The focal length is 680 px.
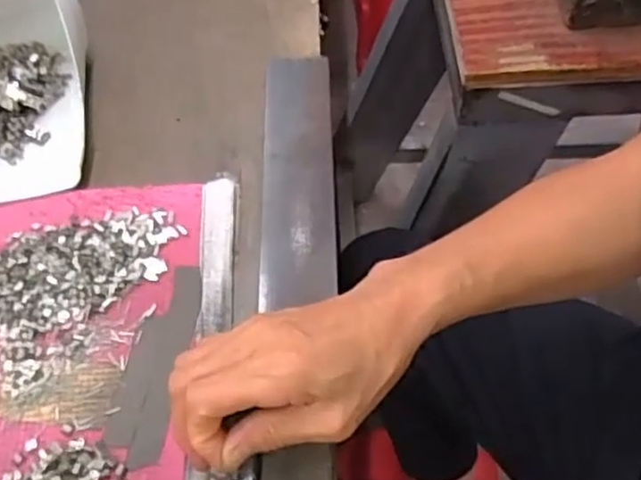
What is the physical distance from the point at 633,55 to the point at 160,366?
45.0 cm

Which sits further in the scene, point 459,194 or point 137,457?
point 459,194

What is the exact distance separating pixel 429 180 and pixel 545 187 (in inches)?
11.18

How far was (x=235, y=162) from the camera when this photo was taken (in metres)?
0.49

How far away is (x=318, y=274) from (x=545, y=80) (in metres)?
0.29

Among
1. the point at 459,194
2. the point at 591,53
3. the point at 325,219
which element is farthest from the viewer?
the point at 459,194

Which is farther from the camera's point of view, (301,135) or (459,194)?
(459,194)

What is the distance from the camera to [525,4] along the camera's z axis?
1.989 ft

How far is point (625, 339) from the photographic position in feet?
1.87

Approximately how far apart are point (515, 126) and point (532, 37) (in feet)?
0.27

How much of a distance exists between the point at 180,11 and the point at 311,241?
25.7 centimetres

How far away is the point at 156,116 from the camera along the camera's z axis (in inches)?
20.30

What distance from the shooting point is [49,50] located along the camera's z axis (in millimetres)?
547

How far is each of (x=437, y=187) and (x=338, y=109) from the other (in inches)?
30.78

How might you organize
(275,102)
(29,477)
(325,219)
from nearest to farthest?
(29,477), (325,219), (275,102)

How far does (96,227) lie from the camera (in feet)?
1.46

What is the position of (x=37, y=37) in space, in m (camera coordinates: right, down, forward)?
(-0.231, -0.166, 0.540)

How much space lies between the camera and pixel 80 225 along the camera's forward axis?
44.6 cm

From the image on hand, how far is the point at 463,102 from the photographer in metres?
0.59

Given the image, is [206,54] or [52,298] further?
[206,54]

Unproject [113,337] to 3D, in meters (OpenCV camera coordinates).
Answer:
(-0.124, 0.058, 0.408)

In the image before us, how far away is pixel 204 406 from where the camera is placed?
318 millimetres

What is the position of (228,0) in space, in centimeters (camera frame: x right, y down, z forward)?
(-7.9, -20.7, 57.6)
